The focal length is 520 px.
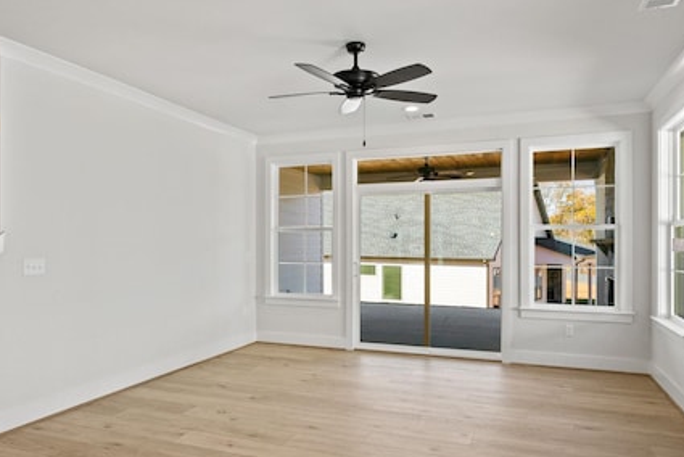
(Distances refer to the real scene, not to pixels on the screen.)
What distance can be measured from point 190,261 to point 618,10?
4.19 m

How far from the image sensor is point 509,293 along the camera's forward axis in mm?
5405

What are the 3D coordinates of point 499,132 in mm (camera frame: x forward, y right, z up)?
(5485, 1654, 1002)

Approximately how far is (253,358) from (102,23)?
362cm

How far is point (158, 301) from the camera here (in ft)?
15.9

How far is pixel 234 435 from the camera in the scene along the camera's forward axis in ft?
11.0

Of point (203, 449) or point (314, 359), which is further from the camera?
point (314, 359)

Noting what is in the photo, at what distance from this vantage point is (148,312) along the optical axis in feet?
15.4

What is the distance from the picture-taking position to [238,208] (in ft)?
20.1

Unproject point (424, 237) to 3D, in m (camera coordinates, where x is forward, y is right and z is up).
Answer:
(6.01, 0.95, -0.11)

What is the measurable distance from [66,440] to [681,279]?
4.86 metres

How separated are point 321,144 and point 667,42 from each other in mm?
3655

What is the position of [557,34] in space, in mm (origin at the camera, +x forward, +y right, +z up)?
(3390, 1393, 1252)

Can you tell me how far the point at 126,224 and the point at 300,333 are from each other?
2.62 m

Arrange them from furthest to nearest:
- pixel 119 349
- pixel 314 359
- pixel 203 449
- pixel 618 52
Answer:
pixel 314 359
pixel 119 349
pixel 618 52
pixel 203 449

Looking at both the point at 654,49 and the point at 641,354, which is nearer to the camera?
the point at 654,49

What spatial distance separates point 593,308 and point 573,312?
0.63ft

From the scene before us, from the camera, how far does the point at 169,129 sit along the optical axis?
4.98 metres

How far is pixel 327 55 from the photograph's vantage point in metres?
3.70

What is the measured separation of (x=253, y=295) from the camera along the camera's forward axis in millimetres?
6394

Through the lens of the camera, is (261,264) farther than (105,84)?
Yes

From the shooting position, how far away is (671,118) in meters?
4.34

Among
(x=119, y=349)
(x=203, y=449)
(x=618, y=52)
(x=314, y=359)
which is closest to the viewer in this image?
(x=203, y=449)
